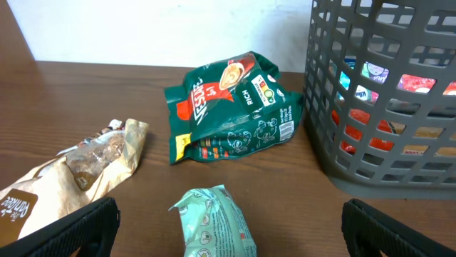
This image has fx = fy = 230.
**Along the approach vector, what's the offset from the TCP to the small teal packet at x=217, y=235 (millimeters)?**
69 millimeters

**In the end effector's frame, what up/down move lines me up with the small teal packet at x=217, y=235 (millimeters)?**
down by 101 millimeters

